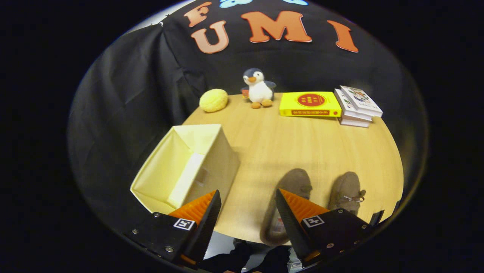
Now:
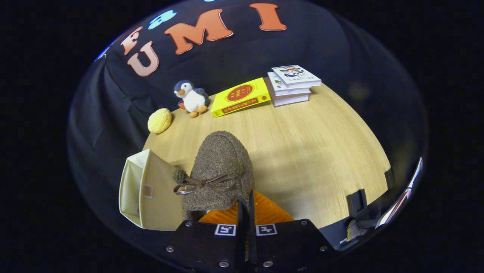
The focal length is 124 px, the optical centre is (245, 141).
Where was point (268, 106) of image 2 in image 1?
[334, 121]
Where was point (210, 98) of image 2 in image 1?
[276, 94]
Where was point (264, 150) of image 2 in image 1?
[330, 162]
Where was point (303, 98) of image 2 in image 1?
[364, 124]
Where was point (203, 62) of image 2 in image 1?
[277, 58]
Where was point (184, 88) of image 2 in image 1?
[257, 76]
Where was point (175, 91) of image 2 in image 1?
[245, 76]
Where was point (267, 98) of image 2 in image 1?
[338, 114]
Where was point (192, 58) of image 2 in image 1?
[265, 51]
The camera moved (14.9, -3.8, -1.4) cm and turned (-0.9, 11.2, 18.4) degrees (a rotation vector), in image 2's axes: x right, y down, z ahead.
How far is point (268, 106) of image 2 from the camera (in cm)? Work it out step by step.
Same point in image 1: (334, 121)
Lens distortion: too large to triangulate
Estimated depth ≈ 50.4 cm
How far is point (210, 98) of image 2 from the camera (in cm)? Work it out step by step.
Same point in image 1: (276, 94)
Lens distortion: too large to triangulate
Estimated depth ≈ 70.0 cm
